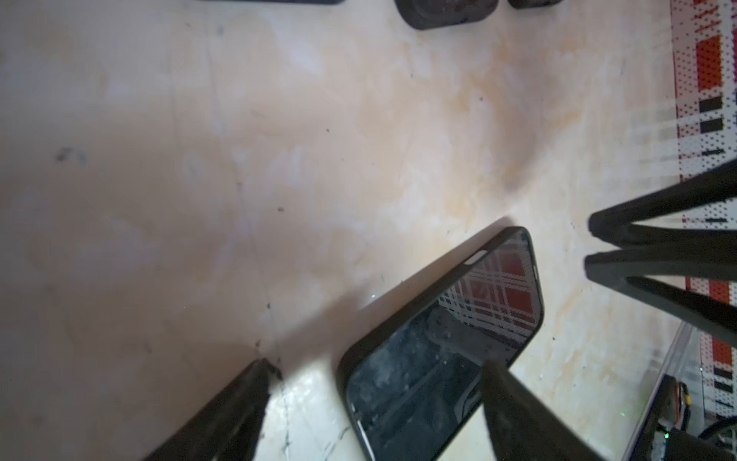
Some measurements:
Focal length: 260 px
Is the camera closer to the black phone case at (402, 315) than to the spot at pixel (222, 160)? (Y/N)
N.

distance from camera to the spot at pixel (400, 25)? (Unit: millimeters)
It's about 125 mm away.

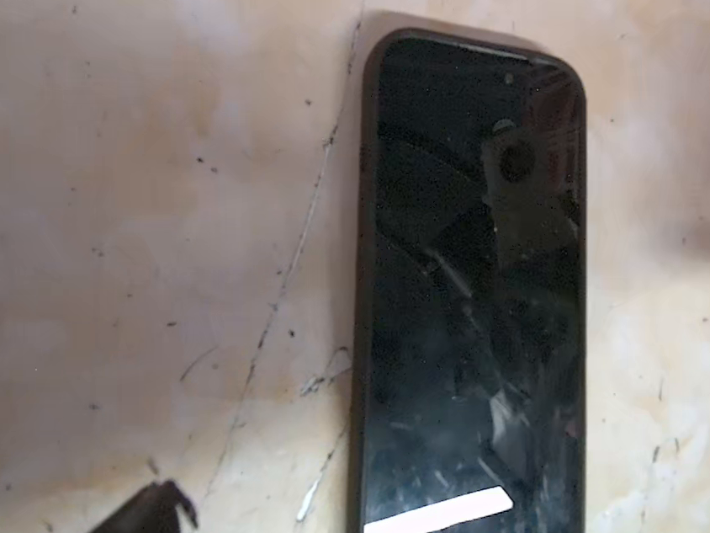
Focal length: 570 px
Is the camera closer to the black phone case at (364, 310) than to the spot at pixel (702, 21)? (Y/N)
Y.

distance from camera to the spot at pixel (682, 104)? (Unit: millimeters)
It's about 198 mm away.

